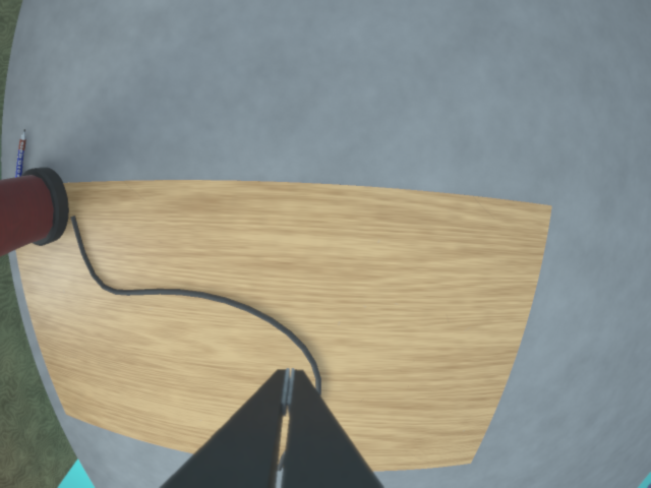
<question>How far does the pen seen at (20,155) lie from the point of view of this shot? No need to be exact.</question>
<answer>0.27 m</answer>
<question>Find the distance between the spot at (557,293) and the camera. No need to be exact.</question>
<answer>0.30 m</answer>
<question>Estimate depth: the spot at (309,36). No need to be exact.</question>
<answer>0.25 m</answer>
